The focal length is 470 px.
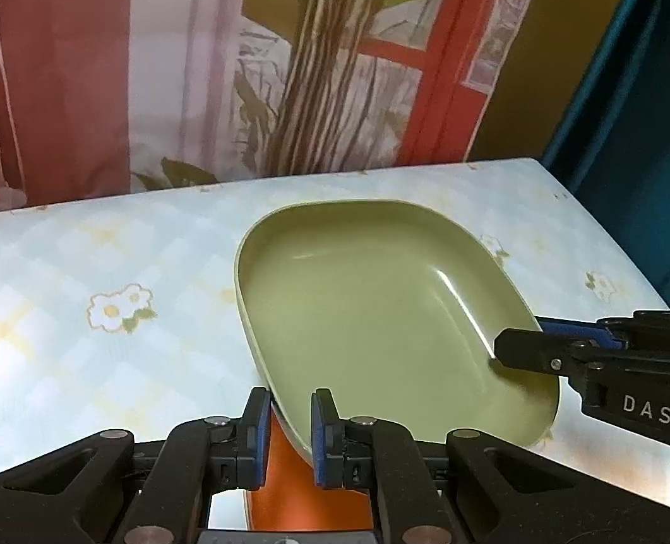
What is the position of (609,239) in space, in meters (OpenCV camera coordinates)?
(0.313, -0.038, 0.474)

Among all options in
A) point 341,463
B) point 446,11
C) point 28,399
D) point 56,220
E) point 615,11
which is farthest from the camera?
point 615,11

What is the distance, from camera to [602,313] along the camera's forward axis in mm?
378

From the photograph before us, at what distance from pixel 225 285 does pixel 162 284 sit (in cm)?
4.0

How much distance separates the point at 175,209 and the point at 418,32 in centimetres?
26.8

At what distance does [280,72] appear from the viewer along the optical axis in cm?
38.1

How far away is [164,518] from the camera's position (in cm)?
6.0

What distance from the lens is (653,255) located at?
1.488 ft

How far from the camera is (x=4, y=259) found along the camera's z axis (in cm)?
26.8

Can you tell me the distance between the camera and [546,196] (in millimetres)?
500

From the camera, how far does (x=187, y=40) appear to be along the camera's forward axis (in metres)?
0.33

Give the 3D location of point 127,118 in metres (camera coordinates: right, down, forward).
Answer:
(-0.173, -0.131, 0.361)

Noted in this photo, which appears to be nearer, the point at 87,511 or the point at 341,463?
the point at 87,511

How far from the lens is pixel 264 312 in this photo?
0.20m

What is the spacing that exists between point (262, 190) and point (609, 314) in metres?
0.33

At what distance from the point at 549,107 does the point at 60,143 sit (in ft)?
1.93

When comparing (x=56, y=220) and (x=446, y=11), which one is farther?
(x=446, y=11)
